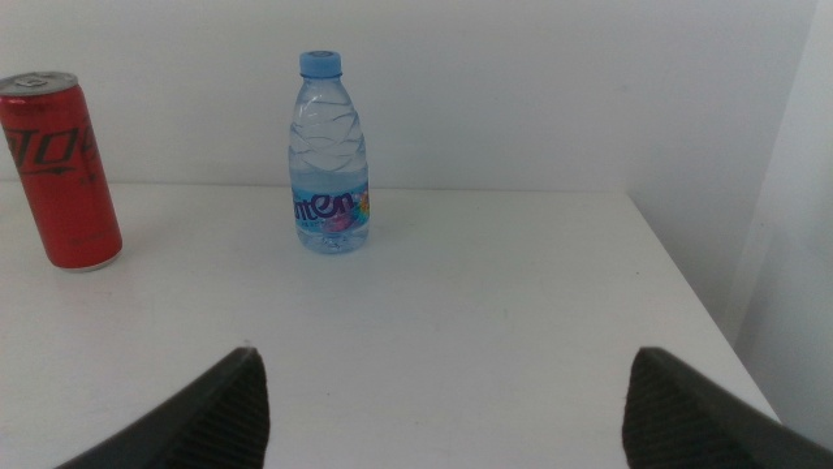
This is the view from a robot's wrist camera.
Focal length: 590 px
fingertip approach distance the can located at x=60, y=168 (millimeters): 330
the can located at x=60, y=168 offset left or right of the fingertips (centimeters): left by 27.4
